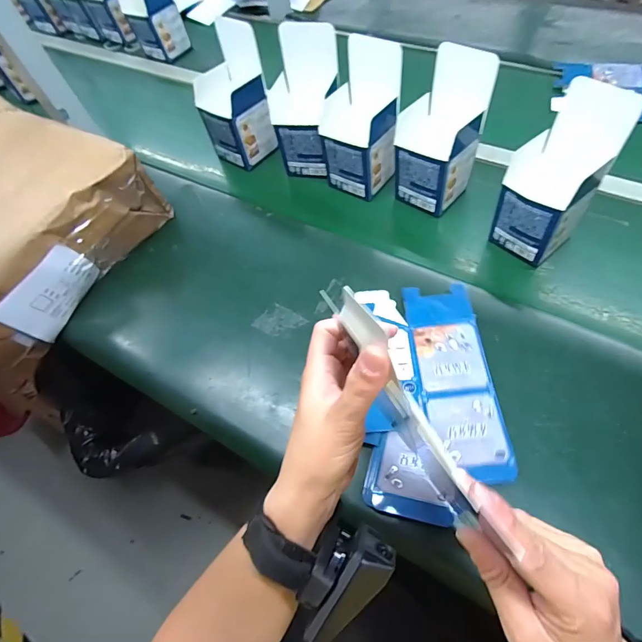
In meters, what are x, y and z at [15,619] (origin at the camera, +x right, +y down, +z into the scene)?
(-0.755, 0.751, 1.043)

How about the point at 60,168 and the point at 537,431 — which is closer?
the point at 537,431

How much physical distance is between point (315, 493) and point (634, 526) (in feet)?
1.05

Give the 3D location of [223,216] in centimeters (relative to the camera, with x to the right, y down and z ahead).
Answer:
(-14.5, -15.9, 61.1)

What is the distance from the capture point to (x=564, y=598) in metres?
0.17

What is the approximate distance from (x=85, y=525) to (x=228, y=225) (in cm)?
104.7

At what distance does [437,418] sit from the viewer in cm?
39.6

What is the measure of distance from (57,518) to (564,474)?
1317 mm

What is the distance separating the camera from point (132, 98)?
1191 millimetres

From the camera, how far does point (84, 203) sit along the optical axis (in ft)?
1.68

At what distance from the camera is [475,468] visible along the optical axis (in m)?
0.36

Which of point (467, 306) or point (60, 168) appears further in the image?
point (60, 168)

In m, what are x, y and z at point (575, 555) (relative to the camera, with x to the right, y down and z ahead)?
(0.136, 0.125, 0.190)

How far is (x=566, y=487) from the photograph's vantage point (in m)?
0.35

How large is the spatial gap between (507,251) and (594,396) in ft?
0.70

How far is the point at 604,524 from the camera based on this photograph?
33.5cm

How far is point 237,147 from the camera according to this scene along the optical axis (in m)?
0.64

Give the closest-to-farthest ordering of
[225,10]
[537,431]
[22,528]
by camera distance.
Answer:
[537,431]
[225,10]
[22,528]

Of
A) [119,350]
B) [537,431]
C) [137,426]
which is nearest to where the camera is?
[537,431]

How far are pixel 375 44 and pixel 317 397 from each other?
46.8 centimetres

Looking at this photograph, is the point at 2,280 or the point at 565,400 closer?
the point at 565,400

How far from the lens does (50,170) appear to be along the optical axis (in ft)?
1.76

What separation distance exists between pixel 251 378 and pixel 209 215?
0.28 m
